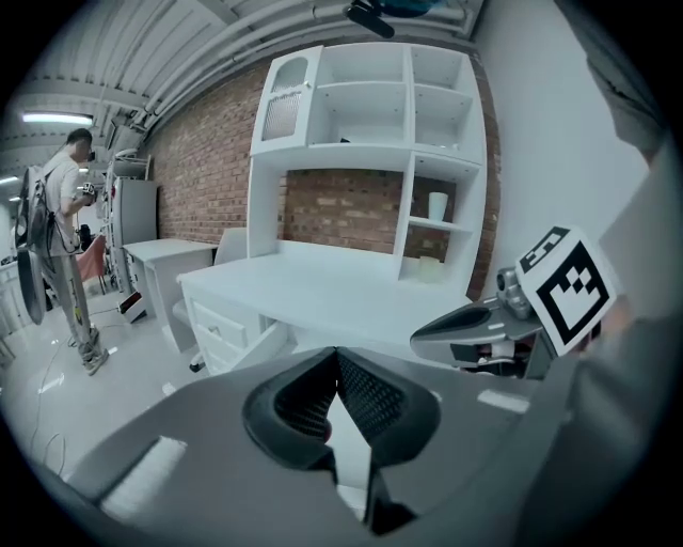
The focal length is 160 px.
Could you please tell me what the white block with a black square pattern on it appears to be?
It appears to be a fiducial marker block mounted on a gripper.

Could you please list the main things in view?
In view are a white desk with a hutch, a smaller table, a person with a backpack, a brick wall, a white cup, ceiling pipes and two grippers.

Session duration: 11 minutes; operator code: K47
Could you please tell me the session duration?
The session duration is 11 minutes.

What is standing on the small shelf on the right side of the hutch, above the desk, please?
A white cup

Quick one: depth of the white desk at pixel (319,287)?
48.8 centimetres

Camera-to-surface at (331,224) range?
92.8 centimetres

